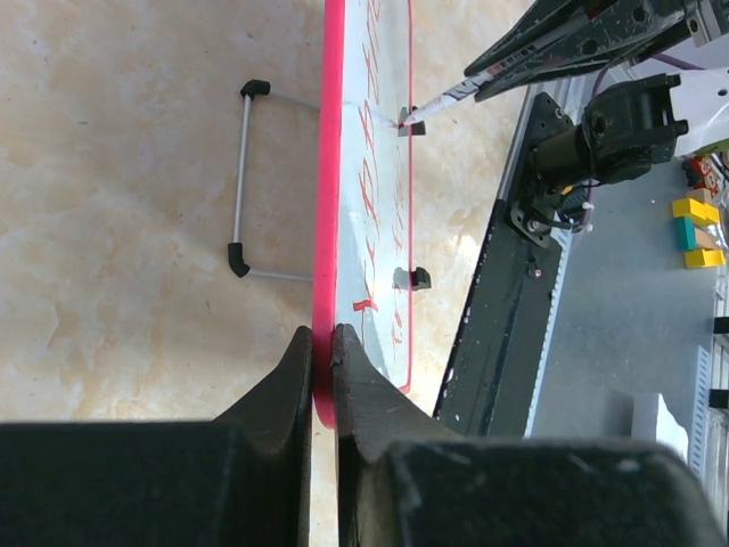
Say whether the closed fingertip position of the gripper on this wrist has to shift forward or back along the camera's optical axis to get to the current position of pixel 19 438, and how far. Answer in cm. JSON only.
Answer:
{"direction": "back", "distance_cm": 11.5}

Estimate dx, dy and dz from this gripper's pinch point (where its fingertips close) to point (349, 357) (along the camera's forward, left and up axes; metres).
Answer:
(-0.035, -0.008, 0.000)

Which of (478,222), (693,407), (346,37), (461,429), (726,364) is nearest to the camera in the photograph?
(346,37)

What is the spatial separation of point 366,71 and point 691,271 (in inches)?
32.71

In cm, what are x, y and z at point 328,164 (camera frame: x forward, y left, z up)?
(15.2, 1.1, 3.4)

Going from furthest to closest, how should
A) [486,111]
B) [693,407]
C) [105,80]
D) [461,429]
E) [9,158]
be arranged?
[693,407]
[486,111]
[461,429]
[105,80]
[9,158]

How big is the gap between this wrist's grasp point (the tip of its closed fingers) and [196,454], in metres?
0.115

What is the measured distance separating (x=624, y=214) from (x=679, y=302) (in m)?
0.182

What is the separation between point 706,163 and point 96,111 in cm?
95.1

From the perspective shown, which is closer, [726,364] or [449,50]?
[449,50]

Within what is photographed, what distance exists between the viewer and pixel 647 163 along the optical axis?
48.9cm

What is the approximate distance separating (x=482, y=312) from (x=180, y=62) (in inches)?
14.08

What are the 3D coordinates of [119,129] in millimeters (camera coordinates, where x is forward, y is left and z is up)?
(318, 166, 97)

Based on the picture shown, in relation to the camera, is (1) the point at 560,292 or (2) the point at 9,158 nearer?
(2) the point at 9,158

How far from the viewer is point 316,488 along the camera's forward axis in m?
0.079

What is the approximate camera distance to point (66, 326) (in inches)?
11.14

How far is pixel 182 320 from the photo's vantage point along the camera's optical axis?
0.327 meters

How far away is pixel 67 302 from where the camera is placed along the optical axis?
28.5 cm

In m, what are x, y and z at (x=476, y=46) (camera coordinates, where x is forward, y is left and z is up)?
(0.576, -0.128, 0.262)

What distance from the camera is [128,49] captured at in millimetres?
329

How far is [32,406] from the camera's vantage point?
10.50 inches

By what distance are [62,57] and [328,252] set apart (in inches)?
10.92

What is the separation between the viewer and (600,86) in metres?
0.740

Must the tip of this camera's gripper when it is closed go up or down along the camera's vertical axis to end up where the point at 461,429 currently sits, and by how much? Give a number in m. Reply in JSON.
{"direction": "down", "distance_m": 0.126}

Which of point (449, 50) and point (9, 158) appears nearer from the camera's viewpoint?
point (9, 158)

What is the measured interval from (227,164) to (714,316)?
2.832ft

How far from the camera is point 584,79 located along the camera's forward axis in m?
0.714
